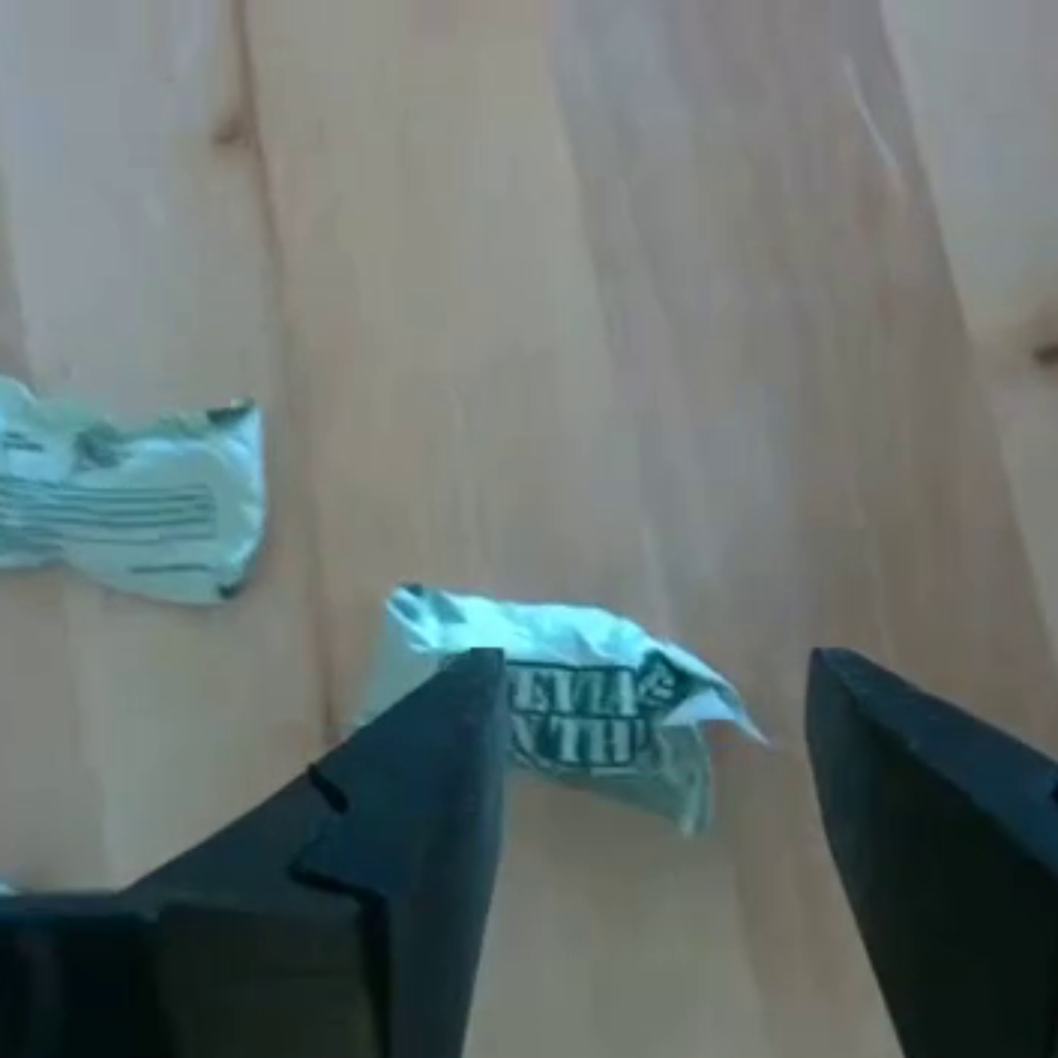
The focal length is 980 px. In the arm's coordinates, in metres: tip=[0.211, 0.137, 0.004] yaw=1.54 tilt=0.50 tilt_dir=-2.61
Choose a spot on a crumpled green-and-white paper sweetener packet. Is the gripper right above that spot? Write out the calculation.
Crumpled green-and-white paper sweetener packet: at (567, 720)
Where the gripper would land: (697, 691)
Error right in the image: about -0.016 m
Error up in the image: about -0.003 m
Image right, in the arm's axes = (cos(yaw), sin(yaw)) = (cos(1.54), sin(1.54)) = (0.031, 1.000)
Image up, in the arm's axes = (-sin(yaw), cos(yaw)) = (-1.000, 0.031)
Move = error right * image right + error up * image up = -0.016 * (0.031, 1.000) + (-0.003) * (-1.000, 0.031) = (0.003, -0.016) m
Goal = tip + move = (0.211, 0.137) + (0.003, -0.016) = (0.214, 0.121) m
Length of the move = sqrt(0.003^2 + (-0.016)^2) = 0.016 m
Lined up (within 0.02 m)? 0.016 < 0.02, so yes
